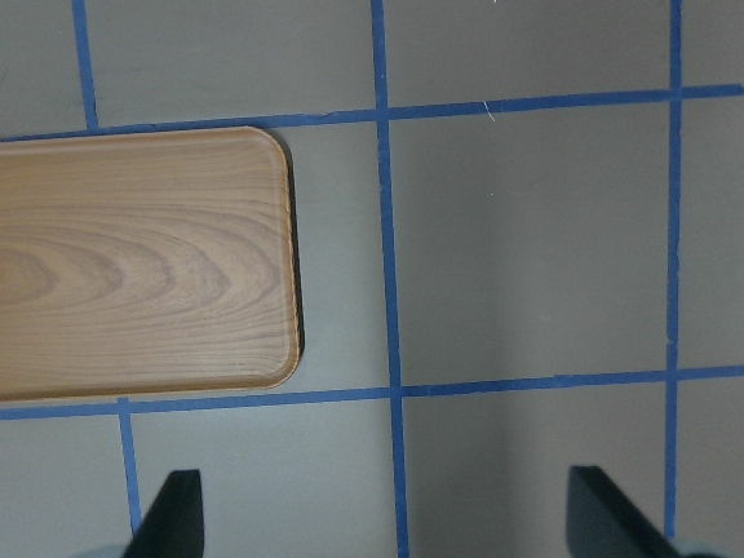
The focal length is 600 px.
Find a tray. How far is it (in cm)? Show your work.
Location: (122, 262)
Endpoints: (104, 137), (119, 392)
Size in the image = √((119 − 104)² + (392 − 137)²) = 255 px
Physical size ≈ 22.1 cm
Distance from the camera = focal length × physical size / size in the image = 600 × 22.1 / 255 = 52.0 cm
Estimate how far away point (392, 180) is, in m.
0.500
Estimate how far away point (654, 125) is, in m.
0.491
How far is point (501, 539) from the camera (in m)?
0.544
